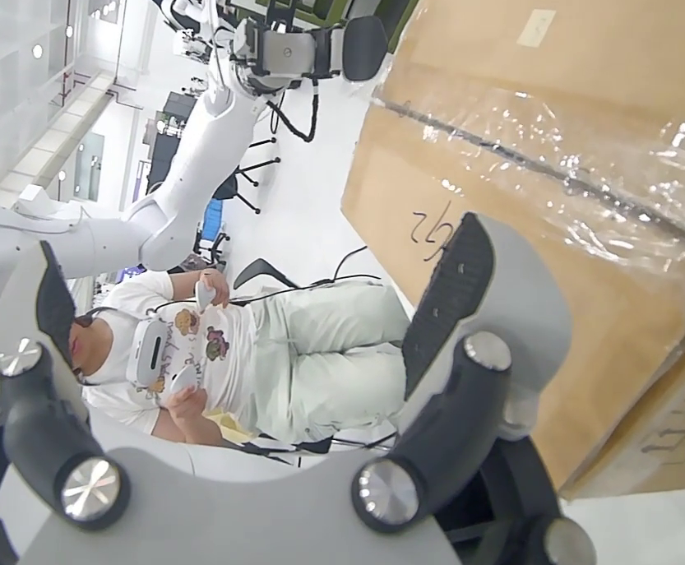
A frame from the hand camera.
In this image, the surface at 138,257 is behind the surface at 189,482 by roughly 0.528 m.
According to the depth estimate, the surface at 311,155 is 2.635 m from the camera.
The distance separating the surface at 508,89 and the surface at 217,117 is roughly 0.377 m.
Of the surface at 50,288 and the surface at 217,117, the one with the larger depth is the surface at 217,117.
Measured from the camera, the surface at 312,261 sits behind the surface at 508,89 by 2.085 m.
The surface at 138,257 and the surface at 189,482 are 0.614 m apart.
